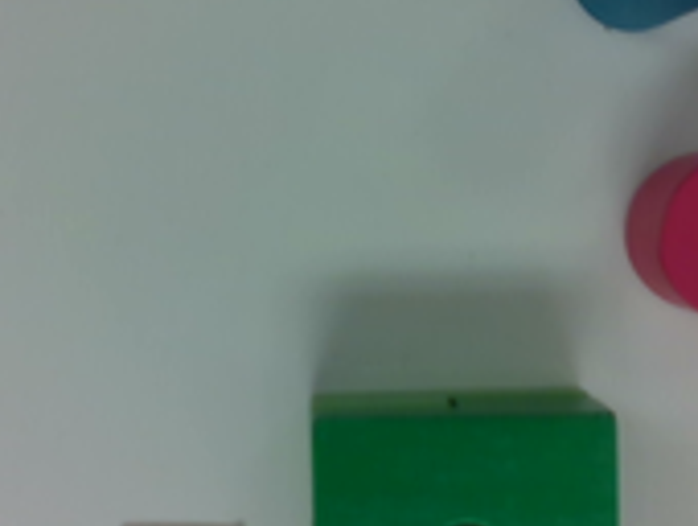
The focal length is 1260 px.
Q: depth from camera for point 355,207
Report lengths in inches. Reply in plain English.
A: Roughly 10.9 in.
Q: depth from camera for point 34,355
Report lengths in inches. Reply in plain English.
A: Roughly 10.8 in.
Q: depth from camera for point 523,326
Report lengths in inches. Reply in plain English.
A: Roughly 11.0 in.
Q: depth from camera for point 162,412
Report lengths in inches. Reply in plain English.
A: Roughly 10.9 in.
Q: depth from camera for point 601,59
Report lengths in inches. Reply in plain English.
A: Roughly 10.8 in.
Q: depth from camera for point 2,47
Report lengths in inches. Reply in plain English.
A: Roughly 10.6 in.
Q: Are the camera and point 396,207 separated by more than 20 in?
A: No.
